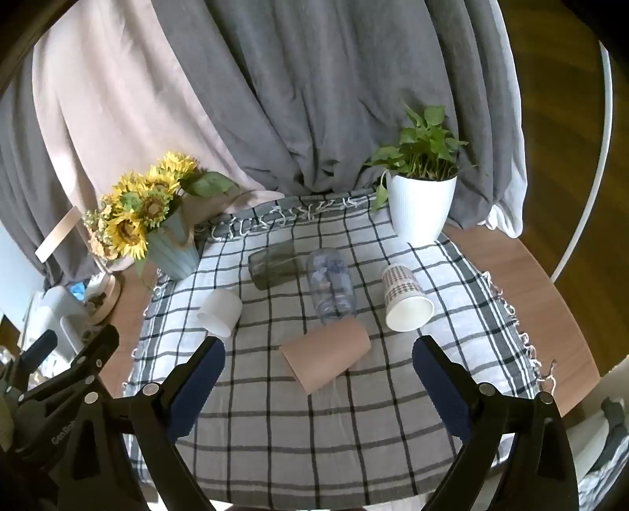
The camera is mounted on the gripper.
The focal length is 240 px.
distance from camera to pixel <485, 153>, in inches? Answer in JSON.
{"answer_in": 13.7}

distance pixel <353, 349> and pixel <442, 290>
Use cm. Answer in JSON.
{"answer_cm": 20.7}

